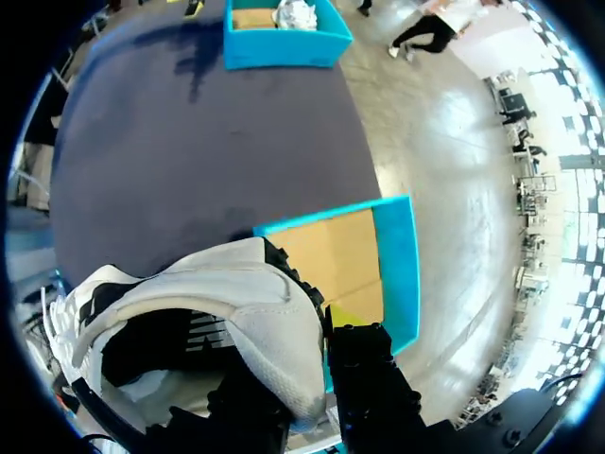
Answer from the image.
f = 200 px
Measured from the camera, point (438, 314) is 1.96 meters away.
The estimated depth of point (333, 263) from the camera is 0.46 meters.
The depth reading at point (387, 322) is 0.52 meters.
